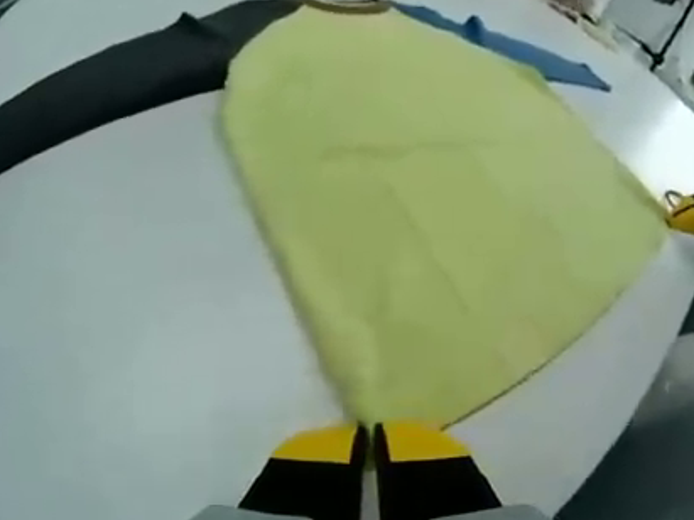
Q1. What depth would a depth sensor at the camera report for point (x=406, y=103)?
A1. 0.244 meters

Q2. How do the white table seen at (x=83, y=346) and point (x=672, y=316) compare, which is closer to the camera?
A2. the white table seen at (x=83, y=346)

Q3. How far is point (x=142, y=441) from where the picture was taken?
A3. 0.103 meters

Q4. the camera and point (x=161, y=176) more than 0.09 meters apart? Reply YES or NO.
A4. YES

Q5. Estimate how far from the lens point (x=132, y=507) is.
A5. 0.089 meters

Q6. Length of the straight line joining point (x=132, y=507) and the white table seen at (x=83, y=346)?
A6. 0.066 meters

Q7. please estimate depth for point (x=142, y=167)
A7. 0.168 meters

